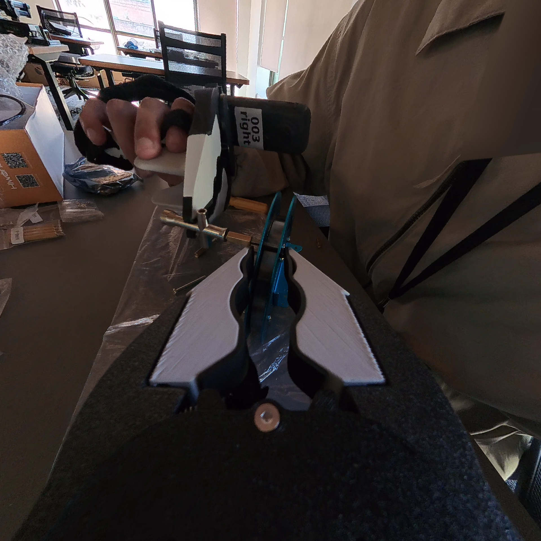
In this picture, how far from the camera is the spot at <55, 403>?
around 0.153 meters
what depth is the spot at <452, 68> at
around 0.207 meters
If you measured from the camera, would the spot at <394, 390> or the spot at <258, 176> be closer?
the spot at <394, 390>
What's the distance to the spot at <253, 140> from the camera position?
around 0.249 meters
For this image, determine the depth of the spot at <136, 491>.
around 0.041 meters
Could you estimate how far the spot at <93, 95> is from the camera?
around 3.371 meters
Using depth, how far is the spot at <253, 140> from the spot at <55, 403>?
around 0.281 meters
